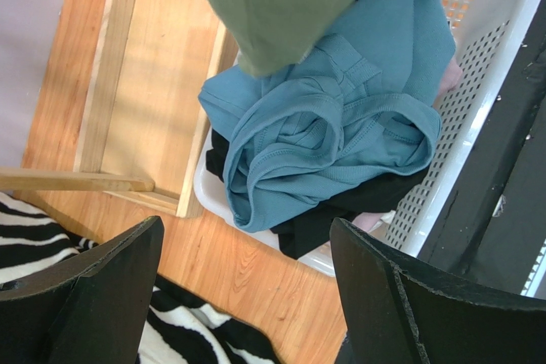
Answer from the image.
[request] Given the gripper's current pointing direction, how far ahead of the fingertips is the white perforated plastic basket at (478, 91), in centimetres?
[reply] Around 19.2 centimetres
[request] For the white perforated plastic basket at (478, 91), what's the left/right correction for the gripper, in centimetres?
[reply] Right: 22.2 centimetres
